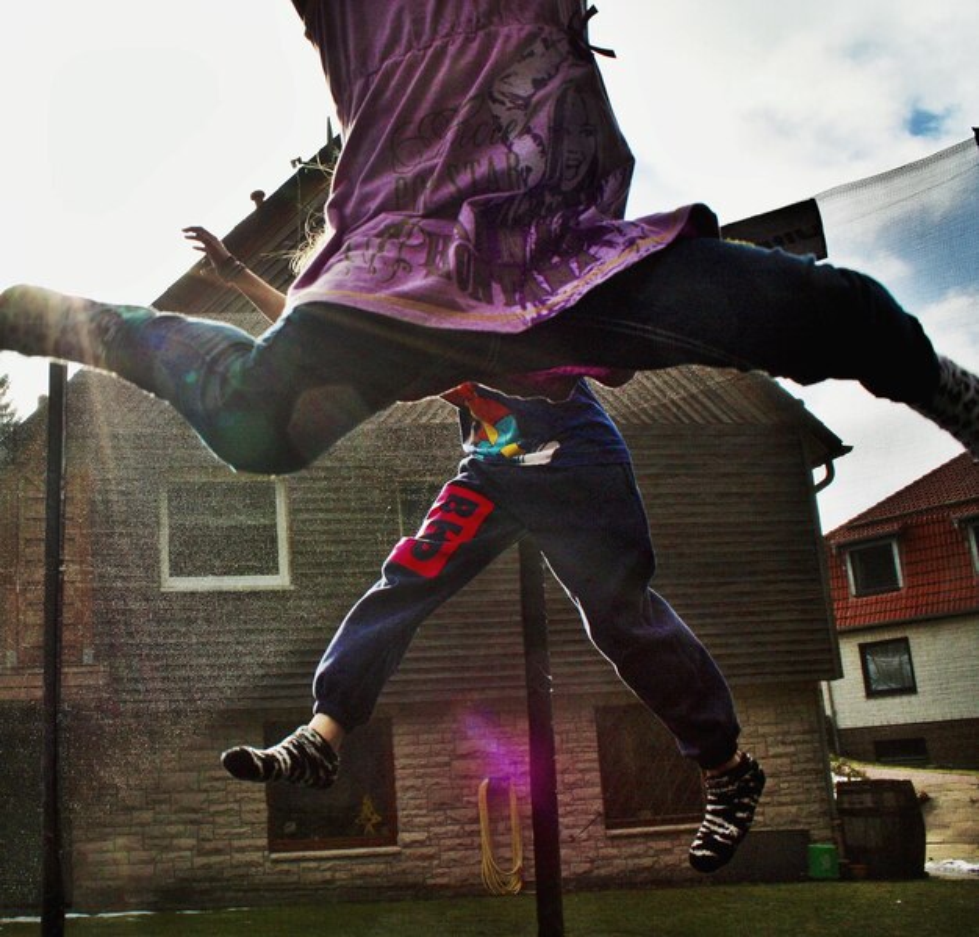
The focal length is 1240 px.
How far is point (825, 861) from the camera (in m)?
8.453
